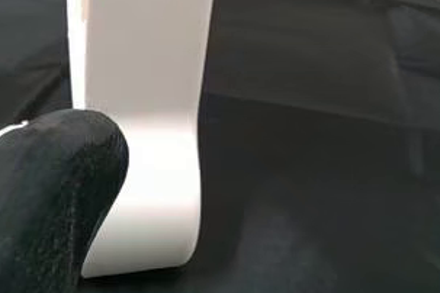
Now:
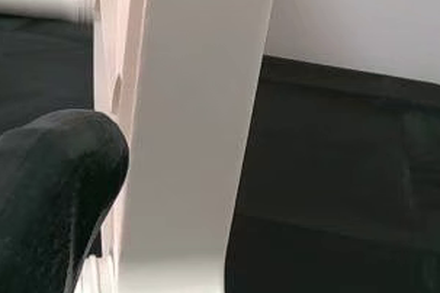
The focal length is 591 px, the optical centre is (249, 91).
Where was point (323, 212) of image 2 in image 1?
[306, 102]
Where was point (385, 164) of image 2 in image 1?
[370, 61]
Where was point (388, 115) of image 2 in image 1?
[373, 18]
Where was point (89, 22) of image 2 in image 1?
out of view
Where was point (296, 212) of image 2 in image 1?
[279, 102]
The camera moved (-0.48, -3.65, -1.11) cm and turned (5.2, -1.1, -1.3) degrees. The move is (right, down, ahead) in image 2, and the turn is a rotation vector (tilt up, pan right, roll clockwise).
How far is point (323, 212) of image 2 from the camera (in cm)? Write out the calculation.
Same point in image 1: (306, 102)
Lens distortion: small
Without the rotation = (306, 102) rotated by (-5.2, 1.1, 1.3) degrees = (317, 157)
Disparity in y = 157 − 212 = -55 px
Pixels from centre = 157 − 91 = 66 px
Depth = (focal length × move down − pixels from centre × move ahead) ÷ disparity = (591 × (-3.65) − 66 × (-1.11)) ÷ (-55) = (-2157.15 − (-73.26)) ÷ (-55) = -2083.89 ÷ (-55) = 37.9 cm
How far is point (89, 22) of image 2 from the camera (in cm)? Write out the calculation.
Same point in image 1: out of view, so can't triangulate
Depth ≈ 62.5 cm
